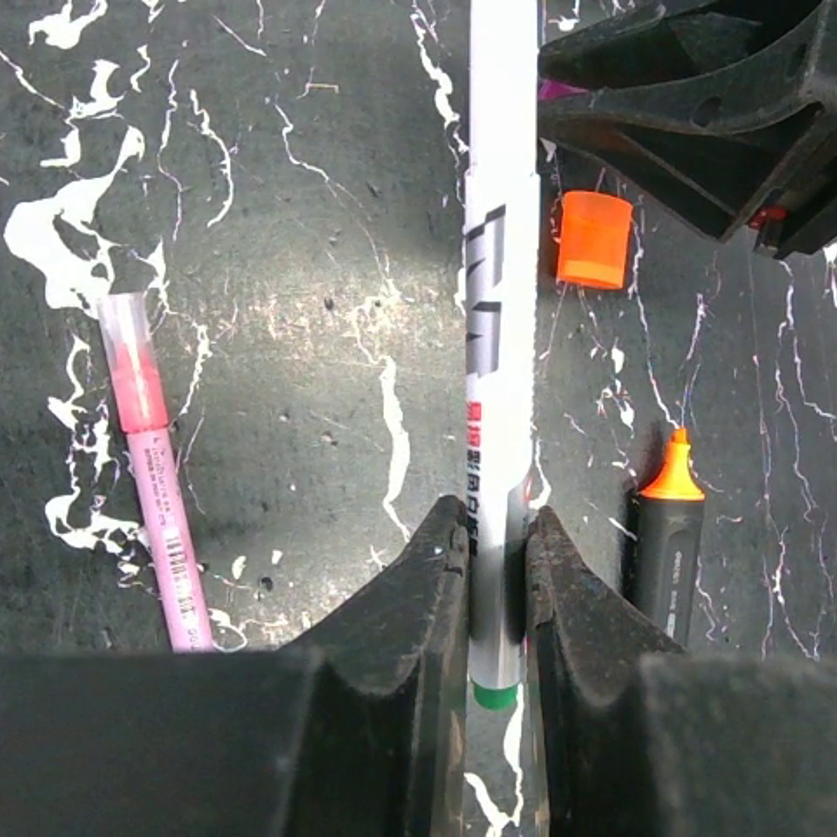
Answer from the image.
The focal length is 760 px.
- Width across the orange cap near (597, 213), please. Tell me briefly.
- I'd estimate 2.5 centimeters.
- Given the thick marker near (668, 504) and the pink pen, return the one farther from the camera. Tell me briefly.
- The thick marker is further.
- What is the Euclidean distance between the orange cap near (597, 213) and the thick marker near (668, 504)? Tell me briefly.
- ~11.0 centimeters
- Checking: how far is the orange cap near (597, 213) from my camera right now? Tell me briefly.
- The camera is 27.0 centimeters from the orange cap near (597, 213).
